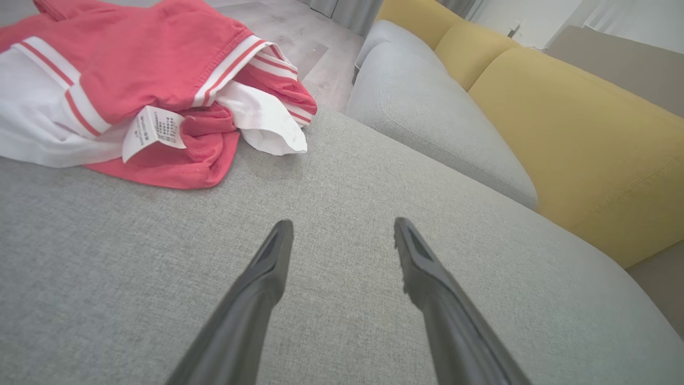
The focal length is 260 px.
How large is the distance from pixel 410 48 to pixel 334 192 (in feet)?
5.342

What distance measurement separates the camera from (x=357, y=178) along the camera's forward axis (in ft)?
0.938

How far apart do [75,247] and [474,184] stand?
1.588 ft

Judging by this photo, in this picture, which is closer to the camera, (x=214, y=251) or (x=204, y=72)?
(x=214, y=251)

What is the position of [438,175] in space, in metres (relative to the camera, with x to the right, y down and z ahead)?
(0.147, -0.044, 0.397)

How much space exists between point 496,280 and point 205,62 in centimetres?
34.1

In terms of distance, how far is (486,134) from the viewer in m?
0.829

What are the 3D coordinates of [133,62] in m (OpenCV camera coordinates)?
(-0.148, -0.100, 0.178)

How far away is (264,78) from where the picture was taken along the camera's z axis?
10.55 inches

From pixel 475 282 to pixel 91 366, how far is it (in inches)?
11.19

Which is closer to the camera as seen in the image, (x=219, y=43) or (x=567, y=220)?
(x=219, y=43)

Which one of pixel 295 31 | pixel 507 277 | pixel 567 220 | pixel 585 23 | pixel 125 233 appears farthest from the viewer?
pixel 295 31

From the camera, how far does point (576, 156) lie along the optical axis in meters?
0.733

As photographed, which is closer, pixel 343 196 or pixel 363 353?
pixel 363 353

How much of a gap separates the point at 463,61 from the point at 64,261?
6.870 ft

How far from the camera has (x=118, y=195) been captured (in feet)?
0.551

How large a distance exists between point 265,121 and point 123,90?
9.7cm

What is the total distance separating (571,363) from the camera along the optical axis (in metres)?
0.238

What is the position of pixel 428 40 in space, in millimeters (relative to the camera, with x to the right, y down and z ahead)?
(840, -1573, 2477)

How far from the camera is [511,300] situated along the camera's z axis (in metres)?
0.256

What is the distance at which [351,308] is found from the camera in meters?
0.183

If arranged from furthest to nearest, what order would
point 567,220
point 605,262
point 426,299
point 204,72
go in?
point 567,220 > point 605,262 > point 204,72 > point 426,299

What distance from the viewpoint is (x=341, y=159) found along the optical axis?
0.300m
